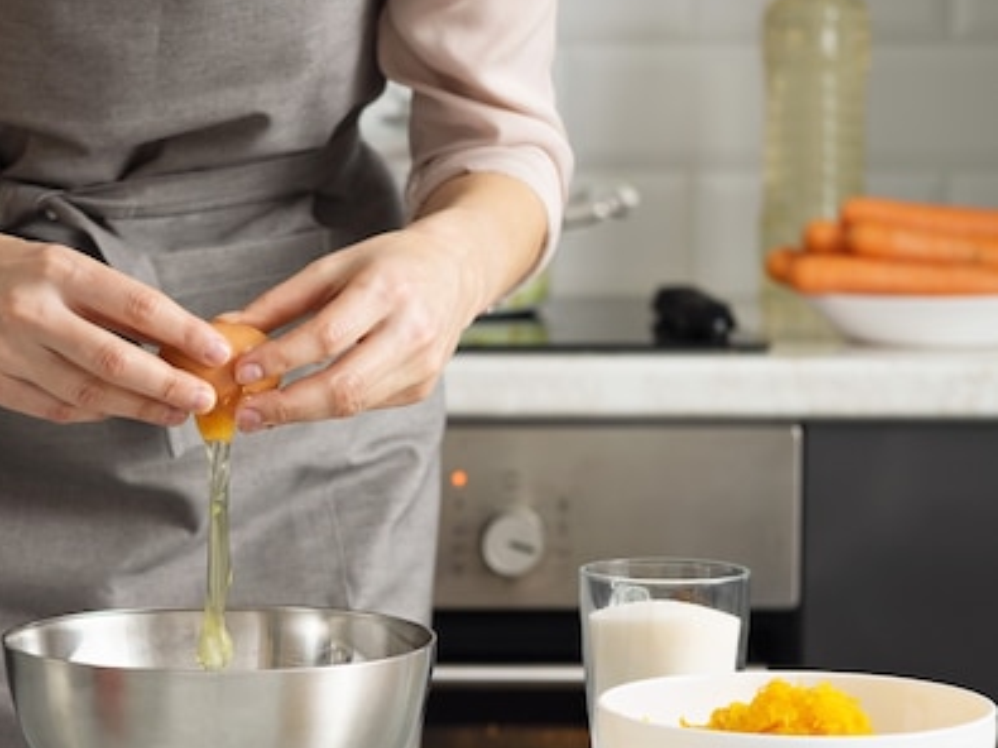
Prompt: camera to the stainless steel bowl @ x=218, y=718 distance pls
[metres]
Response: 1.655 metres.

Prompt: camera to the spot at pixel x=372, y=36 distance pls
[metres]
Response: 2.323 metres.

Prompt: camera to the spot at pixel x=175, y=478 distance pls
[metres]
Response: 2.276 metres.

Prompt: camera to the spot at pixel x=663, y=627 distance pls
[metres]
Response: 1.778 metres.

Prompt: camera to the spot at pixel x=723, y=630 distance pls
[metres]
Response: 1.782 metres.

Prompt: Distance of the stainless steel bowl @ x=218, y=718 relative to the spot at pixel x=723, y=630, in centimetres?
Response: 27.5 centimetres.

